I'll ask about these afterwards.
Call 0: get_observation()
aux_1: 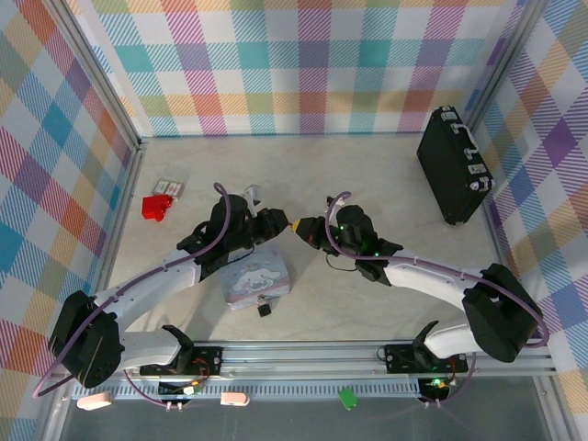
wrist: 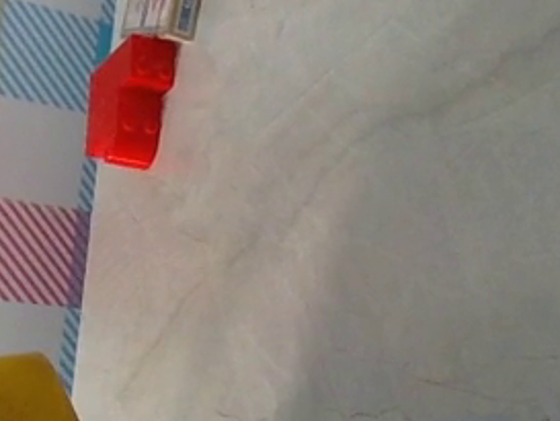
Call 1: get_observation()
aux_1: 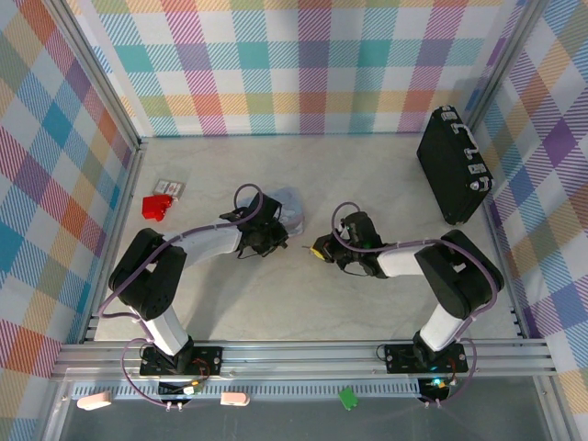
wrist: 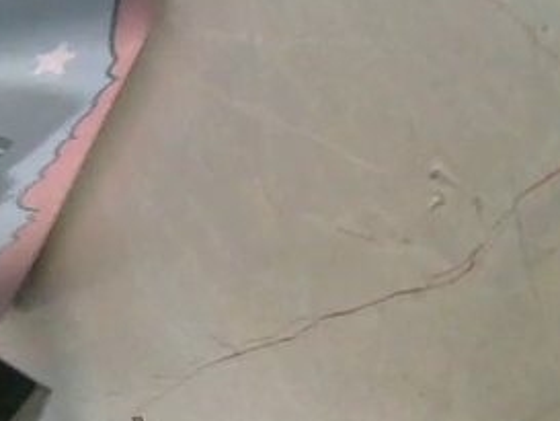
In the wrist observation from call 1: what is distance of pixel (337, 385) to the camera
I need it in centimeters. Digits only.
12.3

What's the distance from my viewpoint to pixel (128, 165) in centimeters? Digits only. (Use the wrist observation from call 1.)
15.5

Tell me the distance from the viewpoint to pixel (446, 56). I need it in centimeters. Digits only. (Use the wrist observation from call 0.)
32.6

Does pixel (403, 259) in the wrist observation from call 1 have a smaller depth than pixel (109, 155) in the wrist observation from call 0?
Yes

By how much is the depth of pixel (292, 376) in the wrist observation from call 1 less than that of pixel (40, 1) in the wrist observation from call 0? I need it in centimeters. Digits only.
56.5

